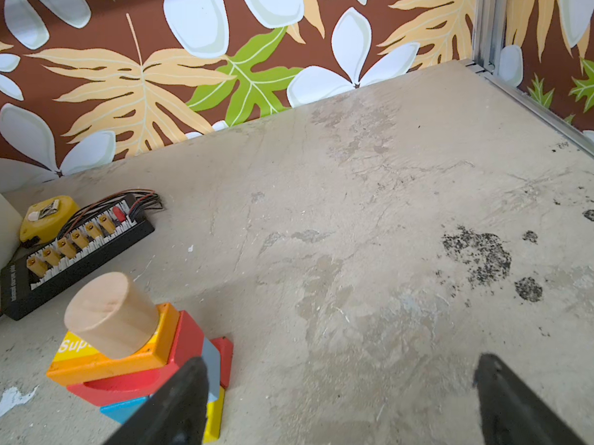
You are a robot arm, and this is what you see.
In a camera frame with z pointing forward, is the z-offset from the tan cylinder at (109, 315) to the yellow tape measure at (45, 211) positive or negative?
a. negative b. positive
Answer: b
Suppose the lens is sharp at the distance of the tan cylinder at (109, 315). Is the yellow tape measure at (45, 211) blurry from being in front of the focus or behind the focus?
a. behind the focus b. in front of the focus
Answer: a
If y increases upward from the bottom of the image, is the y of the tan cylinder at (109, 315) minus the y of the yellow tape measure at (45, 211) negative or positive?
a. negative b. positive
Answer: a
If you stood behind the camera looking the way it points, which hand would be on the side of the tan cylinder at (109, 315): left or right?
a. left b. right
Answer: a
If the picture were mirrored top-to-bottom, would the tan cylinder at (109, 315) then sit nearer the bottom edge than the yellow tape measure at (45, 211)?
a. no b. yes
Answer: a
